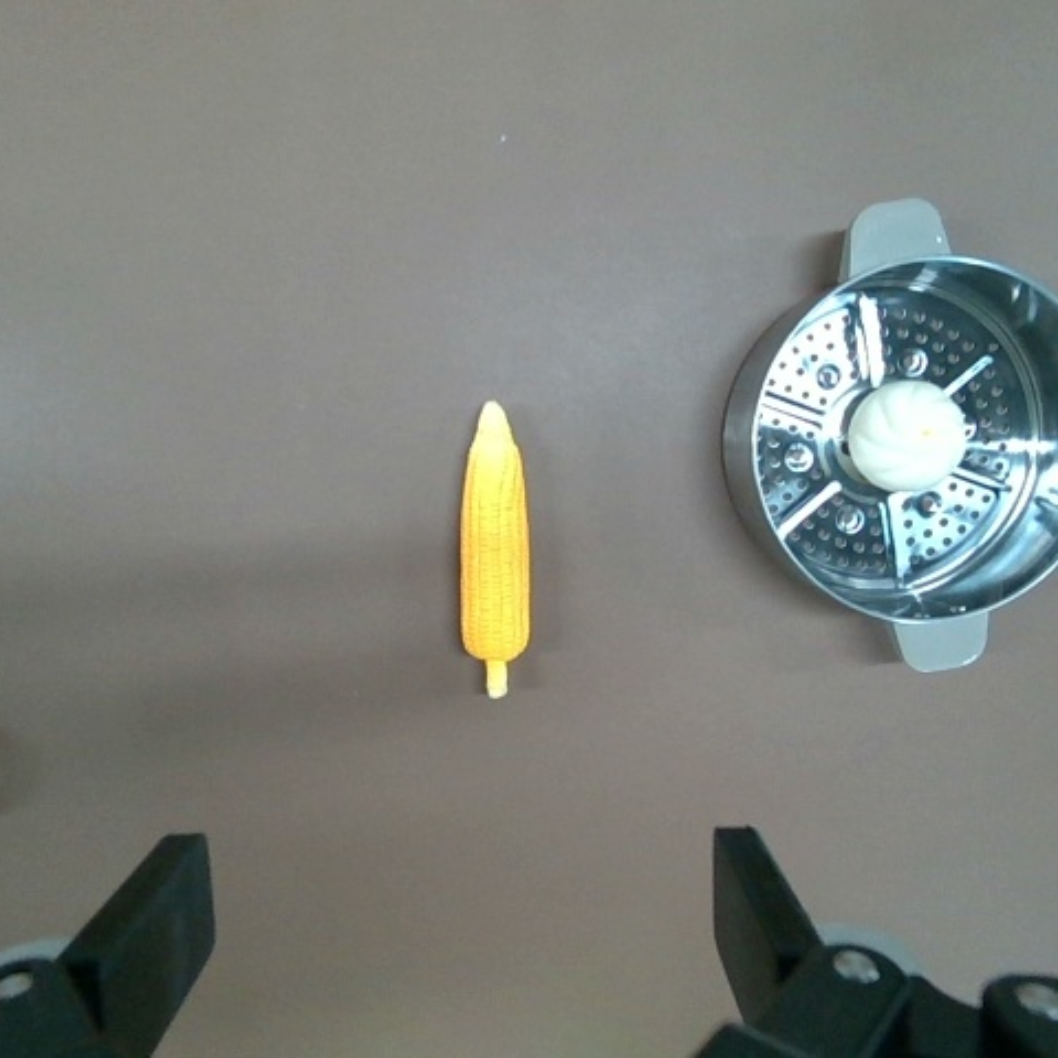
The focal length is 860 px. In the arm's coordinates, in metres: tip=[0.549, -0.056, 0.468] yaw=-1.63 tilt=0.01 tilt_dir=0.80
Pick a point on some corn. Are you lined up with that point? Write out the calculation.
Corn: at (497, 563)
Going straight down, the gripper lands at: (504, 551)
Gap right in the picture ≈ -0.006 m
Gap up in the picture ≈ -0.008 m
Picture right, in the arm's axes = (cos(yaw), sin(yaw)) = (cos(-1.63), sin(-1.63)) = (-0.059, -0.998)
Picture up, in the arm's axes = (-sin(yaw), cos(yaw)) = (0.998, -0.059)
Move = gap right × picture right + gap up × picture up = -0.006 × (-0.059, -0.998) + (-0.008) × (0.998, -0.059) = (-0.008, 0.006) m
New position = tip + move = (0.549, -0.056) + (-0.008, 0.006) = (0.541, -0.050) m
Distance to move = √((-0.008)² + 0.006²) = 0.010 m
Lined up (within 0.02 m)? 0.010 < 0.02, so yes
